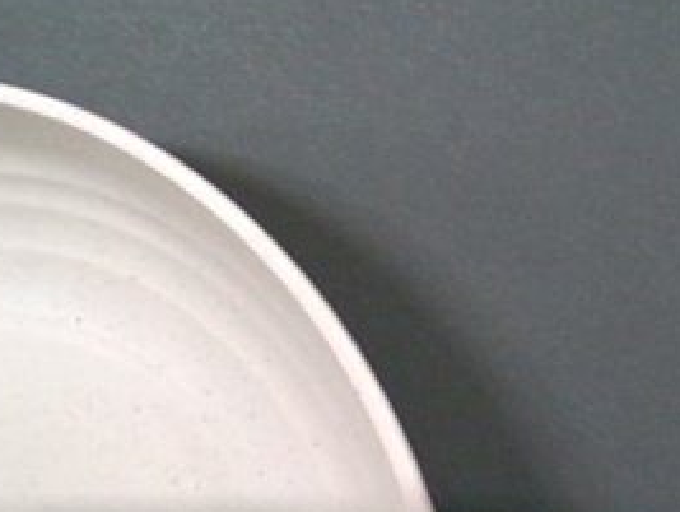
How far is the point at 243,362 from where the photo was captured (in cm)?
17.9

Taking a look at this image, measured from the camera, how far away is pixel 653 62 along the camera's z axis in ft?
0.518

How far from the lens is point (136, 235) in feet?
0.593

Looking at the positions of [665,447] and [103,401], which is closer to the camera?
[665,447]

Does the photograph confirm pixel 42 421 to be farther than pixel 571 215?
Yes

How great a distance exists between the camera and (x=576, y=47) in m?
0.162

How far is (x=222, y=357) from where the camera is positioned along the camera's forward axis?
0.181 m

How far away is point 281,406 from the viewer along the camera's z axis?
0.579ft

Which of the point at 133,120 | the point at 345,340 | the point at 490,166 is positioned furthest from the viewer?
the point at 133,120

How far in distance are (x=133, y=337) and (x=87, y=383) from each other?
0.044ft

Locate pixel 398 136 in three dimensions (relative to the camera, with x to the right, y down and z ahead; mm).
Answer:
(10, -20, 173)

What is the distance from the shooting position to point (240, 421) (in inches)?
7.10

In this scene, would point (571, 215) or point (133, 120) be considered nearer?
point (571, 215)

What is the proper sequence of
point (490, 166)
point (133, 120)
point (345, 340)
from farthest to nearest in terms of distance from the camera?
point (133, 120) > point (490, 166) > point (345, 340)

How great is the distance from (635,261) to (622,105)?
0.026 meters

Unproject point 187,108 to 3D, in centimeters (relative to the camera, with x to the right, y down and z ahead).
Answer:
(-2.7, -2.6, 18.6)

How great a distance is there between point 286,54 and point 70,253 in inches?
2.09

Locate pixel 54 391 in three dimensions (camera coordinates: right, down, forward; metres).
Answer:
(-0.053, 0.026, 0.194)

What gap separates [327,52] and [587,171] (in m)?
0.050

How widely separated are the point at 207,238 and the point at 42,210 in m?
0.035

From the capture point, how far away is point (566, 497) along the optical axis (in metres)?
0.163

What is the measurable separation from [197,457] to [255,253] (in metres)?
0.052

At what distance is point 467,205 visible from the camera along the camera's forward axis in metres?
0.168
